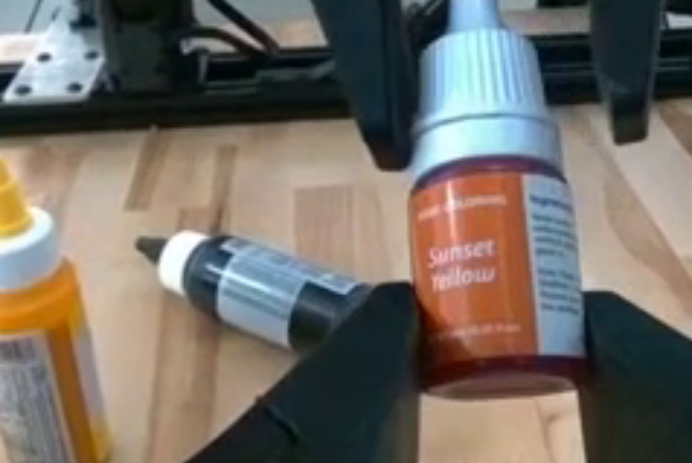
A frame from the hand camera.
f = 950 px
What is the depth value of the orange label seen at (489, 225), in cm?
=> Approximately 10 cm.
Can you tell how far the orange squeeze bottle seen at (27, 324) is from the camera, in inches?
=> I'd estimate 11 in.
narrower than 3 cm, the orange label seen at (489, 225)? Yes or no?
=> yes
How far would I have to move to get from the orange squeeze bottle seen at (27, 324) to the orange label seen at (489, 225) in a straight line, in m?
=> Around 0.23 m.
